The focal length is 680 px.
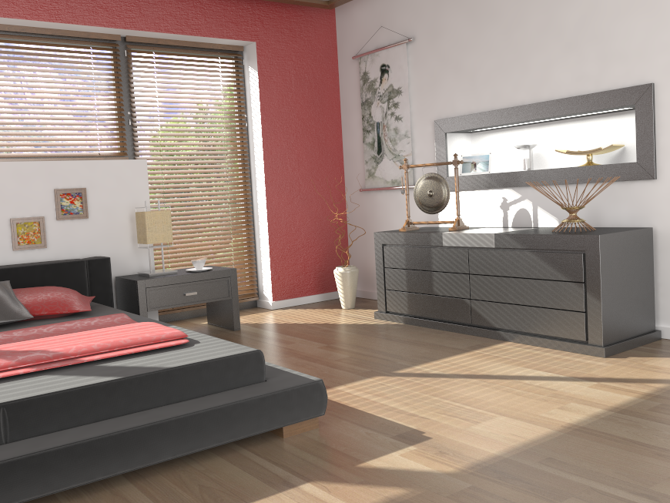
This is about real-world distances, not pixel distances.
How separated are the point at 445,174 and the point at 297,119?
1370mm

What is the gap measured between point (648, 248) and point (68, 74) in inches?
151

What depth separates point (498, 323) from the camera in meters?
3.94

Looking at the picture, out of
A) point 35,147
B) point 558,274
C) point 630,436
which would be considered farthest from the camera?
point 35,147

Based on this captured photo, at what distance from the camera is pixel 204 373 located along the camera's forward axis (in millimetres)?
2446

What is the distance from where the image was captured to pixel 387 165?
211 inches

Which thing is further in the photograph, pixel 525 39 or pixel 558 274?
pixel 525 39

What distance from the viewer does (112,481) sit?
7.21ft

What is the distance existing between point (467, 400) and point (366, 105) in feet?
10.5

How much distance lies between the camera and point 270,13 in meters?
5.34

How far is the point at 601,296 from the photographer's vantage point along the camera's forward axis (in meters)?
3.41

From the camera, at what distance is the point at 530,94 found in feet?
14.0

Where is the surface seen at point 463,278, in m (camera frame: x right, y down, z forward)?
(0.77, 0.16, 4.12)

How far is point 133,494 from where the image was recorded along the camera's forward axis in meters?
2.09

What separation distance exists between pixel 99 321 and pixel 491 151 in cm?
297

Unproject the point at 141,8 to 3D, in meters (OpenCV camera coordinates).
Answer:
(-1.35, -1.70, 4.71)

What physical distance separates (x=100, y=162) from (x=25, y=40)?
96 centimetres

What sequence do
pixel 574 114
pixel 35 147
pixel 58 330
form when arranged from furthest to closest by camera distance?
pixel 35 147 → pixel 574 114 → pixel 58 330

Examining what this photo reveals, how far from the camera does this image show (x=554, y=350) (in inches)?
143

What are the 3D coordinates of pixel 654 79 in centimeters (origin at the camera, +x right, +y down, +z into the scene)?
(170, -91, 366)

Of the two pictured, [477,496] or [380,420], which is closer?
[477,496]

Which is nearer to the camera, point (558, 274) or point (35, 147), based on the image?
point (558, 274)

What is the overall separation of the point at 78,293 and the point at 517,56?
303cm
